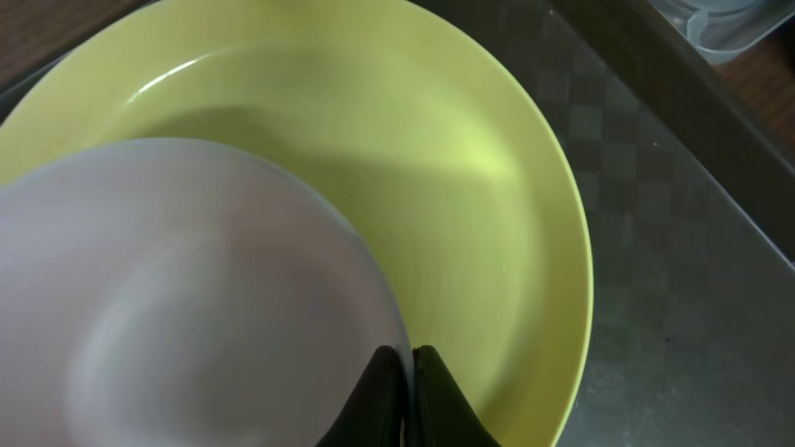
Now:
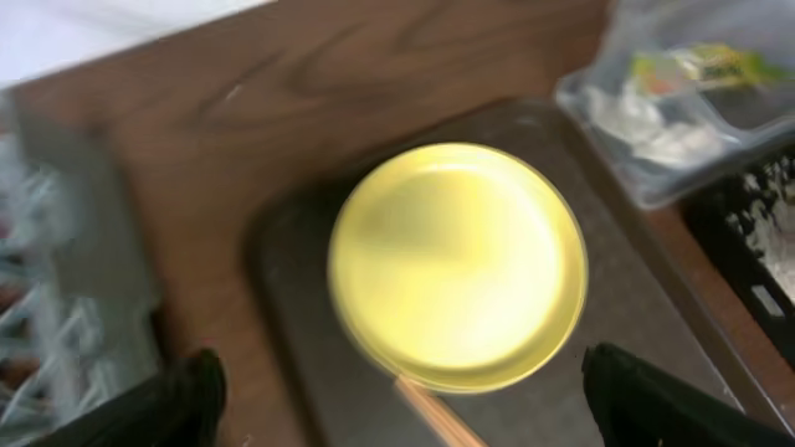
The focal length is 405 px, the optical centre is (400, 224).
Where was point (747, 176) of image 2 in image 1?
out of view
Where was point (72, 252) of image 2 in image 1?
out of view
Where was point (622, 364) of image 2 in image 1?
on the gripper
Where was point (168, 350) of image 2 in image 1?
out of view
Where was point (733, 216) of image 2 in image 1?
out of view
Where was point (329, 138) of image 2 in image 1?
out of view
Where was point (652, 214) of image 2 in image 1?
[727, 73]
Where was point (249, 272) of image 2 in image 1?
out of view
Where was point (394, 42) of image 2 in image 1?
out of view
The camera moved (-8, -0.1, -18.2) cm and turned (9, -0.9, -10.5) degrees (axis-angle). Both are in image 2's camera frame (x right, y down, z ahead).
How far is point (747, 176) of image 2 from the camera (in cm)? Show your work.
Same point in image 1: out of view, so can't triangulate
Estimated depth ≈ 34.3 cm
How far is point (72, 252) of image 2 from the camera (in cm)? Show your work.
Same point in image 1: out of view, so can't triangulate
Estimated depth ≈ 24.5 cm
